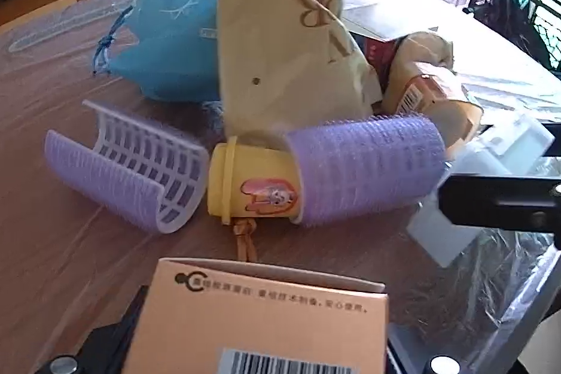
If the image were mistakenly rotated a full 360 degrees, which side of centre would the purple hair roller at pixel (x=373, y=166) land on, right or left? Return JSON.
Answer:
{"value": "right"}
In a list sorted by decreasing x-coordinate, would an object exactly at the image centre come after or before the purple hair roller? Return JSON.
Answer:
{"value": "after"}
